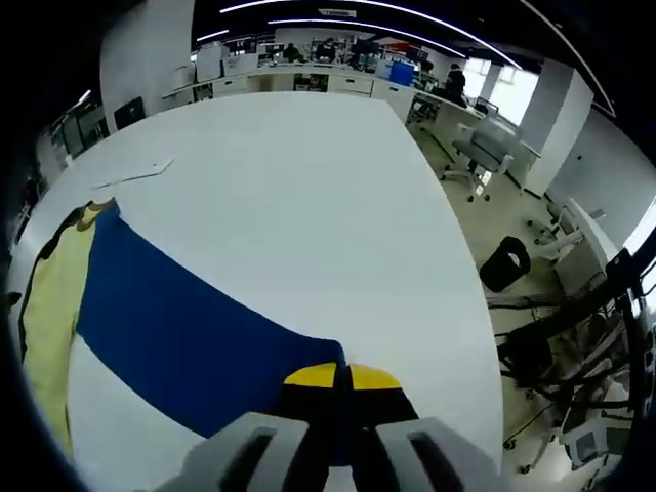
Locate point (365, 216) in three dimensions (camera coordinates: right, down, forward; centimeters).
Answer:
(2.8, -4.8, 22.4)

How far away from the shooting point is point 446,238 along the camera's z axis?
0.22 meters

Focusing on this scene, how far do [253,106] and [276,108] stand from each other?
0.301ft

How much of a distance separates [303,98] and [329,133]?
339 millimetres

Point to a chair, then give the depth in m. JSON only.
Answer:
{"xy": [482, 154], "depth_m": 1.579}

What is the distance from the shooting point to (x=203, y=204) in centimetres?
20.9

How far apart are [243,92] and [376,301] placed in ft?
7.23

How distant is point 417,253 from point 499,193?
2.85m

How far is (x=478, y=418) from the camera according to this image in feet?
0.37

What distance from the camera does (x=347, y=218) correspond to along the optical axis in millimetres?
218

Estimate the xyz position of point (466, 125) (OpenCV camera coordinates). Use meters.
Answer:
(1.419, -1.518, 1.725)

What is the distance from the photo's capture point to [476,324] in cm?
16.4

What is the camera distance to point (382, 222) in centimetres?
22.2

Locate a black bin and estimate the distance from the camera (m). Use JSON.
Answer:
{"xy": [504, 264], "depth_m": 1.025}

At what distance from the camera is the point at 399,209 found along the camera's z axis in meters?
0.24

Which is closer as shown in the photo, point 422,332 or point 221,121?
point 422,332

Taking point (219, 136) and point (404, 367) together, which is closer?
point (404, 367)

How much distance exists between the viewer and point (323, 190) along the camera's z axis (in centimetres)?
24.2

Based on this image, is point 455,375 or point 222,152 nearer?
point 455,375

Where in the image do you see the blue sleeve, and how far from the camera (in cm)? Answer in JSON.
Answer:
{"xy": [185, 329], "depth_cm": 12.4}
